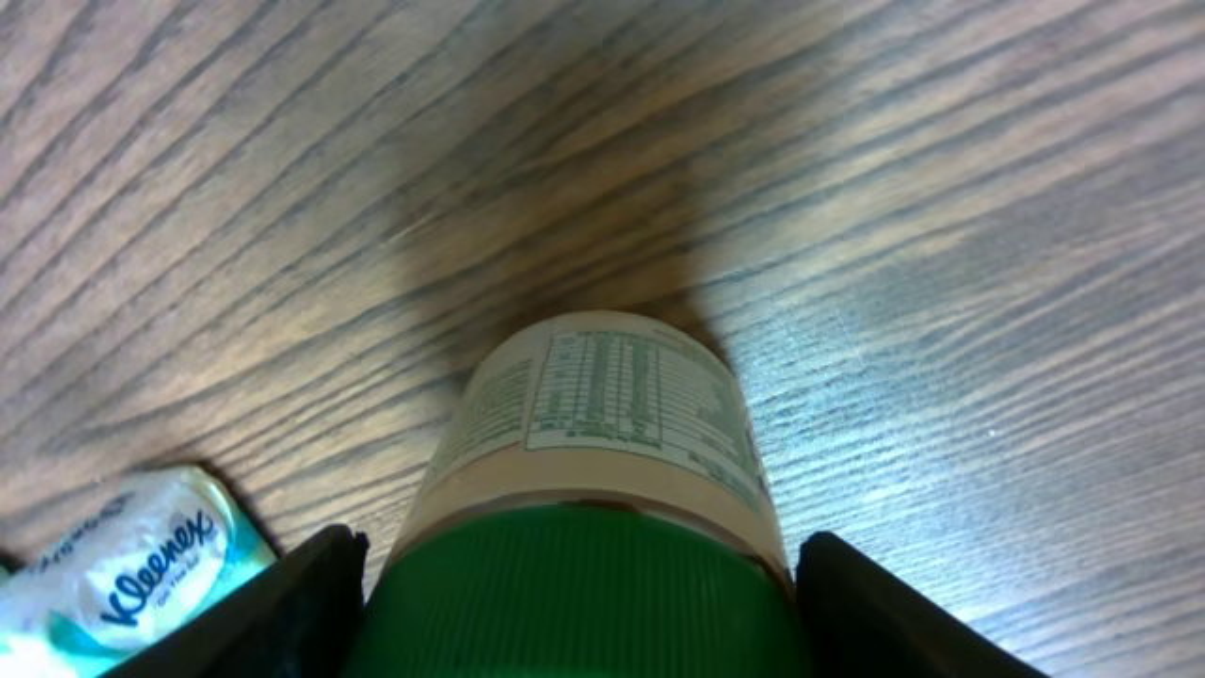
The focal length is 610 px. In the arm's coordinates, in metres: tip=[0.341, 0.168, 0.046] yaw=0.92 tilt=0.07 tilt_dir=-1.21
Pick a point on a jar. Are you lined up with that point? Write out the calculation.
Jar: pixel (612, 424)
Spot straight below the gripper: (607, 378)
Gap right in the picture ≈ 0.003 m
Gap up in the picture ≈ 0.021 m (measured parallel to the ground, though from here the point appears below the landing spot)
Picture right, in the arm's axes = (cos(yaw), sin(yaw)) = (cos(0.92), sin(0.92)) = (0.606, 0.796)
Picture up, in the arm's axes = (-sin(yaw), cos(yaw)) = (-0.796, 0.606)
Move = gap right · picture right + gap up · picture up = 0.003 · (0.606, 0.796) + 0.021 · (-0.796, 0.606) = (-0.015, 0.015) m
New position = tip + move = (0.341, 0.168) + (-0.015, 0.015) = (0.326, 0.183) m
Distance to move = √((-0.015)² + 0.015²) = 0.021 m
Lined up (within 0.02 m)? 0.021 ≥ 0.02, so no
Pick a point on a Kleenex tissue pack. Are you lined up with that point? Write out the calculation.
Kleenex tissue pack: pixel (130, 564)
Spot straight below the gripper: (607, 378)
Gap right in the picture ≈ -0.104 m
Gap up in the picture ≈ -0.033 m
Picture right, in the arm's axes = (cos(yaw), sin(yaw)) = (cos(0.92), sin(0.92)) = (0.606, 0.796)
Picture up, in the arm's axes = (-sin(yaw), cos(yaw)) = (-0.796, 0.606)
Move = gap right · picture right + gap up · picture up = -0.104 · (0.606, 0.796) + (-0.033) · (-0.796, 0.606) = (-0.037, -0.103) m
New position = tip + move = (0.341, 0.168) + (-0.037, -0.103) = (0.304, 0.065) m
Distance to move = √((-0.037)² + (-0.103)²) = 0.109 m
Lined up (within 0.02 m)? 0.109 ≥ 0.02, so no
